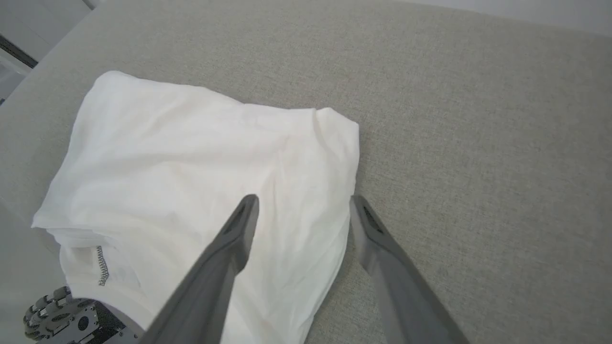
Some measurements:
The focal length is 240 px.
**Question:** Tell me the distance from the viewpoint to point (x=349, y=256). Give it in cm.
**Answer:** 18.0 cm

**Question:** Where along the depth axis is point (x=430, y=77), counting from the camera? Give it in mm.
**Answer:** 240 mm

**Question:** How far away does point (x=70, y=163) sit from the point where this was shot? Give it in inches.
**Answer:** 9.8 in

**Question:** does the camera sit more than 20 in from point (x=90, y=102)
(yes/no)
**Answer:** no

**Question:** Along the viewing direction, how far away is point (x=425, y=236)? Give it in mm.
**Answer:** 177 mm

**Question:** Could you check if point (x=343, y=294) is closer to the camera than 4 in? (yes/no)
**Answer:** no

